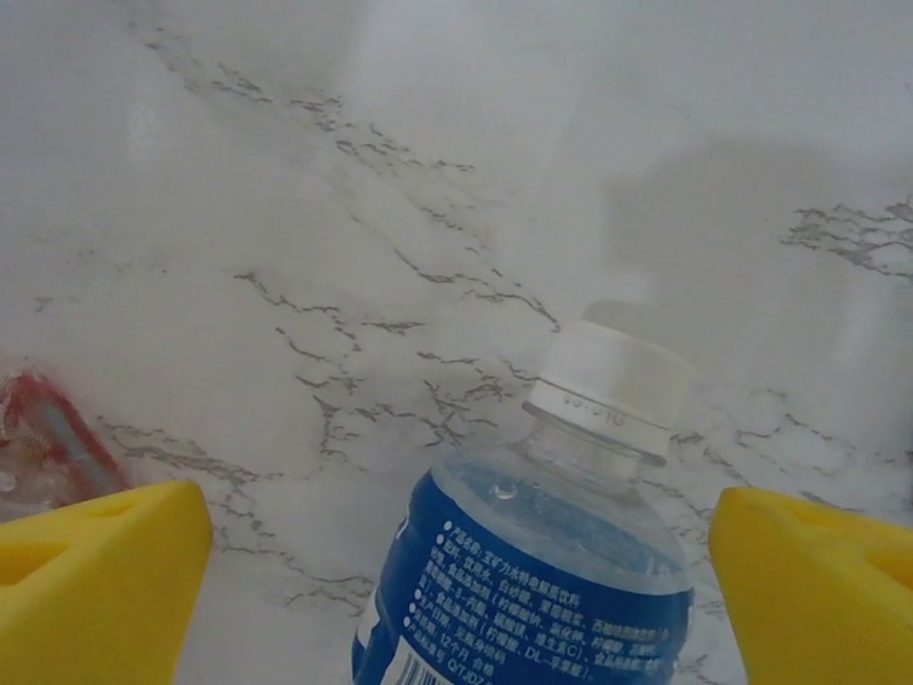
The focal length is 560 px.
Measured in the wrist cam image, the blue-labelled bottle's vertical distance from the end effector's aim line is 0.01 m down.
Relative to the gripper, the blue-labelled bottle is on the right.
